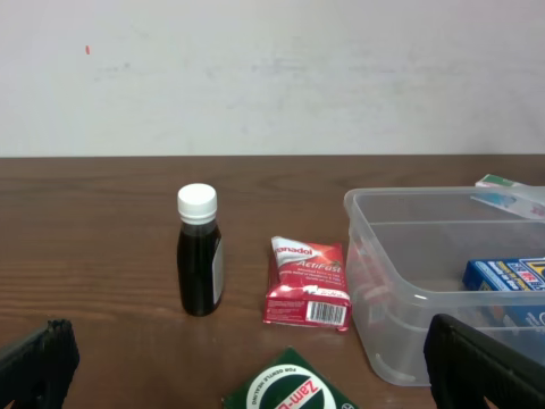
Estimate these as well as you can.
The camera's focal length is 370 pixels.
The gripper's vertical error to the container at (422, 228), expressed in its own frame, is 84 millimeters down.
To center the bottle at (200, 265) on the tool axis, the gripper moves 33 millimeters left and 99 millimeters down.
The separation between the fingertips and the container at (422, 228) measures 269 millimeters.
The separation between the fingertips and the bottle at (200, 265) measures 200 millimeters.
